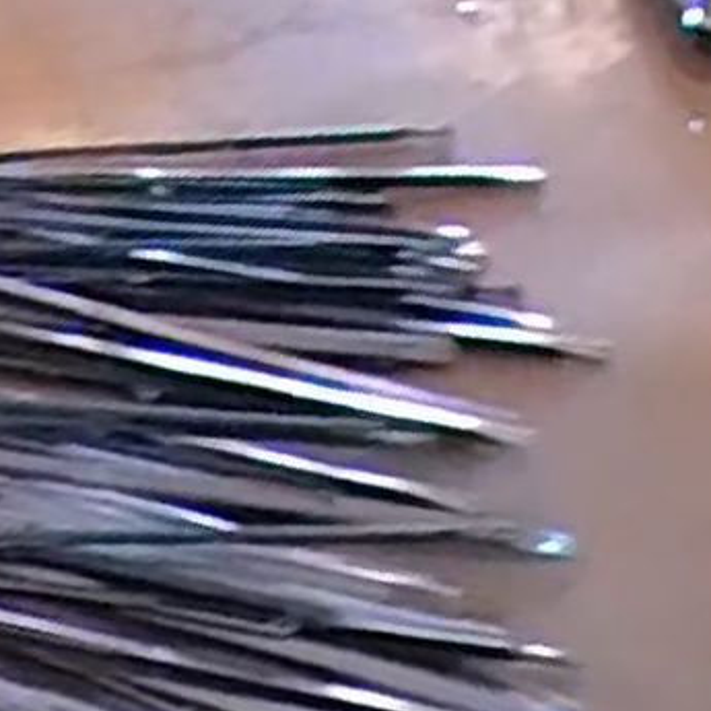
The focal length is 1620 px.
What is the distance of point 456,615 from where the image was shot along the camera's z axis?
30.0cm

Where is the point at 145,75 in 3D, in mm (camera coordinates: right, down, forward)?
(-56, -75, 437)

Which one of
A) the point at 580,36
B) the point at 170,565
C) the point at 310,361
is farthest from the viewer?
the point at 580,36

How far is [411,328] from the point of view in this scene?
1.168 feet

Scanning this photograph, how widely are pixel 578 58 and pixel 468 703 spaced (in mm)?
217

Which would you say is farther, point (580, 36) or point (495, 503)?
point (580, 36)

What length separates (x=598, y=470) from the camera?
0.328 meters

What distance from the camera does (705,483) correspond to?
32.5 centimetres

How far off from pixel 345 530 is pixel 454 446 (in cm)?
3.2

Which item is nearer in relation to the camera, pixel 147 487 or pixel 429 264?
pixel 147 487

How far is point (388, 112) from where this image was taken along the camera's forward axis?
0.417m

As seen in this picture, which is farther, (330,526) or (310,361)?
(310,361)

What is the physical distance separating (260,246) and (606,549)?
110mm

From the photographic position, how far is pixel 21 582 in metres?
0.300

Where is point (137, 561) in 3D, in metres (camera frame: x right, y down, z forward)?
(-0.041, 0.039, 0.305)

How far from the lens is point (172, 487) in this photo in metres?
0.317

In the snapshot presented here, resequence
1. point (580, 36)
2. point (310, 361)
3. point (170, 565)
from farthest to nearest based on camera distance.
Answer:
point (580, 36) → point (310, 361) → point (170, 565)

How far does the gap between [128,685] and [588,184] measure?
0.180 metres

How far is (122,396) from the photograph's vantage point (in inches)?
13.19

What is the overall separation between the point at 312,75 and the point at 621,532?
17.0 cm

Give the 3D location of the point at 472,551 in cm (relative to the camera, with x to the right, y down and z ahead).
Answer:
(2.3, 3.8, 30.9)

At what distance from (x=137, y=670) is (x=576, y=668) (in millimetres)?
79

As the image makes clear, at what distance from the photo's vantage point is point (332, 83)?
42.5cm
